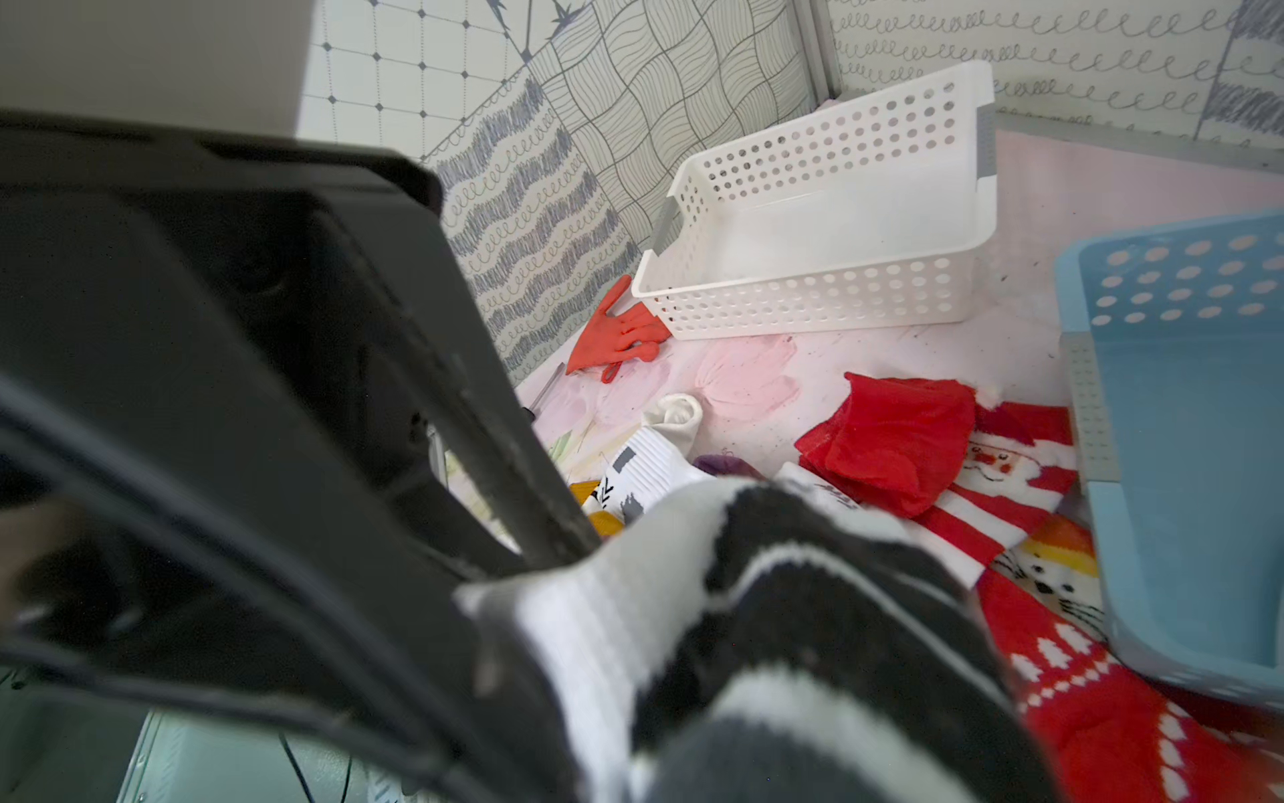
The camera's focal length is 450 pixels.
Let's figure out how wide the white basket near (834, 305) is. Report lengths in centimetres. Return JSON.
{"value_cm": 30.3}

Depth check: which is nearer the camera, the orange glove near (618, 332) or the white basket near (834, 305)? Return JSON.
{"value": "white basket"}

